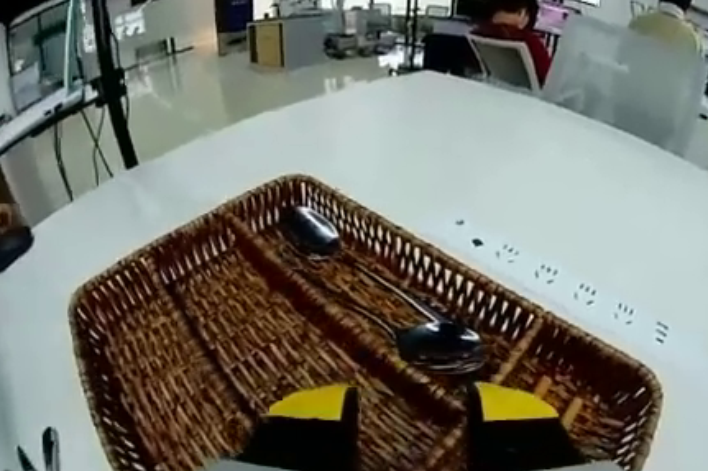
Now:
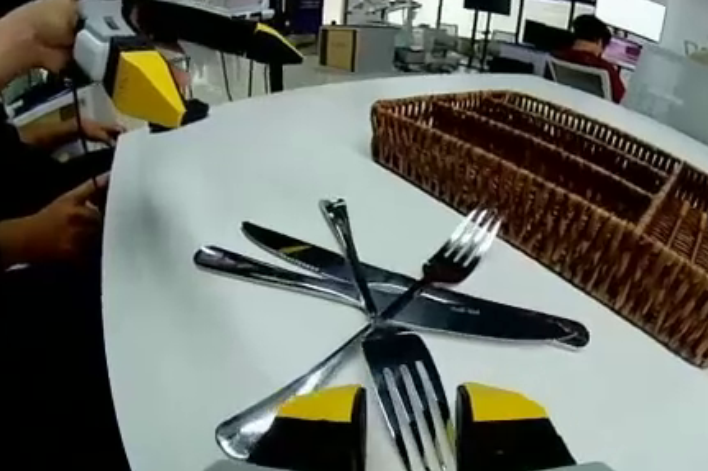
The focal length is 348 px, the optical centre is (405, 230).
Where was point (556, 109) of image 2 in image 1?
[345, 201]
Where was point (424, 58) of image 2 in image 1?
[357, 42]
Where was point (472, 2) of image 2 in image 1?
out of view
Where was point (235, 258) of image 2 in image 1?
out of view
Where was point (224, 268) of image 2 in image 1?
out of view
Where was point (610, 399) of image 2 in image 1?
out of view
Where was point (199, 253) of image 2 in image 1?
out of view
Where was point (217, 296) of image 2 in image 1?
out of view
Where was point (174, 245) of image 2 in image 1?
out of view
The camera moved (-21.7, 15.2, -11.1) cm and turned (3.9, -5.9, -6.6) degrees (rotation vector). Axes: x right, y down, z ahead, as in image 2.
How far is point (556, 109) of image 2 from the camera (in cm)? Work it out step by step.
Same point in image 1: (345, 201)
Lens distortion: too large to triangulate
Depth by eye: about 40.9 cm
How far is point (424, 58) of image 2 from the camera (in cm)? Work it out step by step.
Same point in image 1: (357, 42)
Lens distortion: too large to triangulate
Depth by eye: about 487.9 cm
